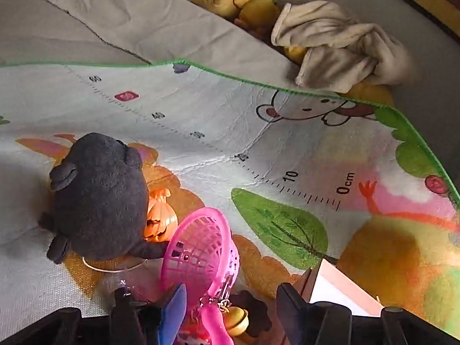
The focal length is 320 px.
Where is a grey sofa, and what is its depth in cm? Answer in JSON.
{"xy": [75, 19], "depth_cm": 101.0}
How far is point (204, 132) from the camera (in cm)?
62.7
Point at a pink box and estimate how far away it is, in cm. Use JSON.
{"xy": [336, 284], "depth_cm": 27.9}
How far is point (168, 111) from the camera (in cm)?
65.0
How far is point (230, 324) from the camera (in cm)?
18.1
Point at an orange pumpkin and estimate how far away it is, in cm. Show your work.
Pixel: (161, 215)
Opposite edges: (158, 242), (166, 189)
Size in the image = √((166 − 158)² + (242 − 189)²) = 54 px
Actual size ≈ 4.6 cm
Depth = focal length × actual size ÷ size in the image = 320 × 4.6 ÷ 54 = 27.3 cm
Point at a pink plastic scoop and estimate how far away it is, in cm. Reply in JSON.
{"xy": [200, 254], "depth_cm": 24.3}
